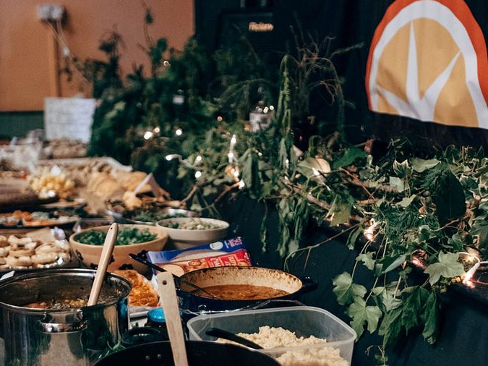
(1) The ceramic bowl of greens at column 122, row 247 length? Roughly is fine.
Solution: 0.2 m
(2) Who is nearer to the camera, the ceramic bowl of greens at column 122, row 247 or the wooden serving spoon at column 178, row 346?
Solution: the wooden serving spoon
(3) Can you tell me whether the plastic storage container at column 301, row 328 or the snack packet at column 202, row 257 is closer to the camera?
Solution: the plastic storage container
